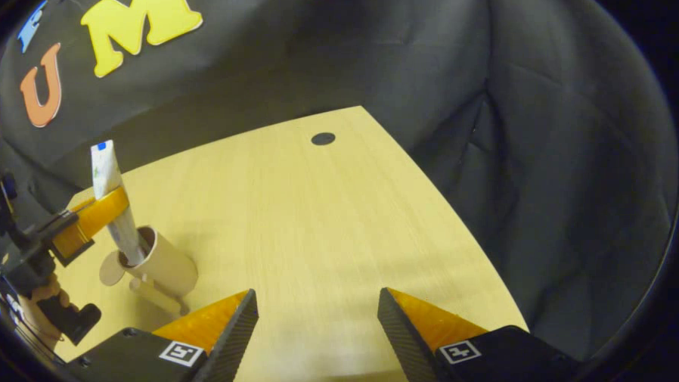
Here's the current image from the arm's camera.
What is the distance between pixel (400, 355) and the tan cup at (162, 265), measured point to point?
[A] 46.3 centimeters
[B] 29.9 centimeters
B
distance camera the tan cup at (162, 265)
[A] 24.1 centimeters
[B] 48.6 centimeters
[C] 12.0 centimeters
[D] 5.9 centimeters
A
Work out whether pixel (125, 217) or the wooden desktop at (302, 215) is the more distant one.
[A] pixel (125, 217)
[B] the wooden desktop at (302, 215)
B
